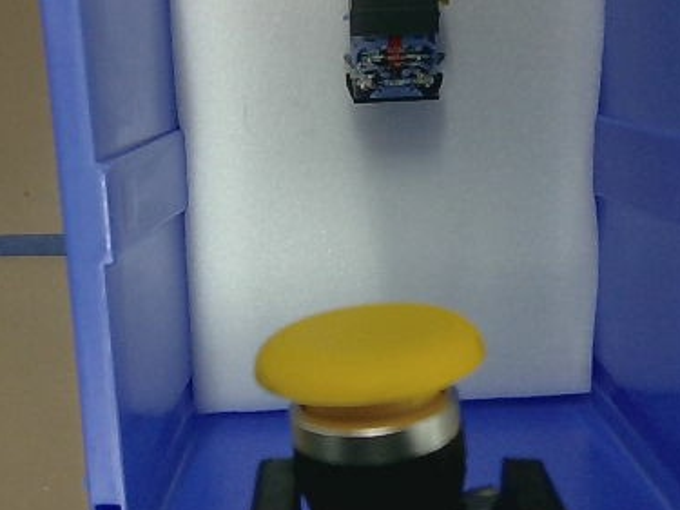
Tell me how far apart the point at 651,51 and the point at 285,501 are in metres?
0.235

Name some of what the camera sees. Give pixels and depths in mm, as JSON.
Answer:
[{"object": "yellow button", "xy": [370, 362], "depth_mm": 138}]

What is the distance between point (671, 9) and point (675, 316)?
0.108 meters

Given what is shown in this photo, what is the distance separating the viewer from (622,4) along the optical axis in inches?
13.00

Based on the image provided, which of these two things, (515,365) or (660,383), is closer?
(660,383)

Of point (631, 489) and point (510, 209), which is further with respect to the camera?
point (510, 209)

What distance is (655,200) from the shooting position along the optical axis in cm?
30.6

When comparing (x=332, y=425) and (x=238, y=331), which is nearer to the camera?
(x=332, y=425)

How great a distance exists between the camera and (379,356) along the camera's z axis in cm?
13.9

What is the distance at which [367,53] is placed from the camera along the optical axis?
0.330 metres

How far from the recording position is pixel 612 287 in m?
0.360

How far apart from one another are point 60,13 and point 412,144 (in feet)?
0.547

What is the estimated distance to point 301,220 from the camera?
1.233 ft

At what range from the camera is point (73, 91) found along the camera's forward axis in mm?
258

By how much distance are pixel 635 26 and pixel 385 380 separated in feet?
0.786

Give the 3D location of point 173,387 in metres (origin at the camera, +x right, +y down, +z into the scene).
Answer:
(-0.069, 0.055, 0.353)

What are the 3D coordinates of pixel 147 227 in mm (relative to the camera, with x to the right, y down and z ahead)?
(-71, -10, 312)

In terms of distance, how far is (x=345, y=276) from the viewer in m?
0.381
